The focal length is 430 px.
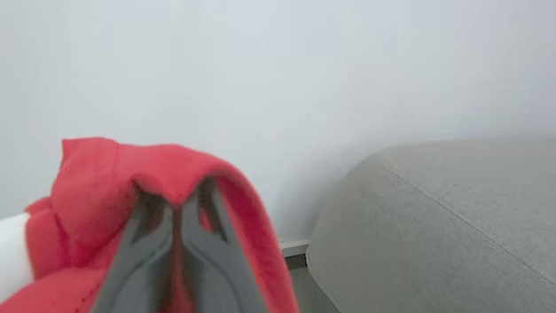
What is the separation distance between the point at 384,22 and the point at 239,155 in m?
0.296

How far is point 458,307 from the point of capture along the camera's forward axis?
523mm

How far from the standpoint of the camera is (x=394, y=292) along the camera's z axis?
0.586 metres

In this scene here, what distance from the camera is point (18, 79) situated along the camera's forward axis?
0.421 m

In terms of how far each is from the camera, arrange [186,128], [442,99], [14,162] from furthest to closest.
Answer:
[442,99], [186,128], [14,162]

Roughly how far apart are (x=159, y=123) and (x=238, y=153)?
14.5 centimetres

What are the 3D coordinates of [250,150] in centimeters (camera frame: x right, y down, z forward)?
(-4.1, -0.9, 66.3)

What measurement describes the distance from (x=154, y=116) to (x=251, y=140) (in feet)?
0.546

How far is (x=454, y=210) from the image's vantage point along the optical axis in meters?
0.565

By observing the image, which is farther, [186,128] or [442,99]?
[442,99]

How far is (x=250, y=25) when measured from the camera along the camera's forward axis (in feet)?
1.872

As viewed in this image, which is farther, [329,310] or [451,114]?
[451,114]

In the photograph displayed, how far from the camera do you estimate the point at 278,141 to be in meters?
0.690

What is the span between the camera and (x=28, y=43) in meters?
0.414

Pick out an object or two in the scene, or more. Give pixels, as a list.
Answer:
- red fabric (99, 184)

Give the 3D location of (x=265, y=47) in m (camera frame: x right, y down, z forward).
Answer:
(-0.017, -0.147, 0.600)

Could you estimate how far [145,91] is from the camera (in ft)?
1.703

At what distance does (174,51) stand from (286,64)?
0.578ft
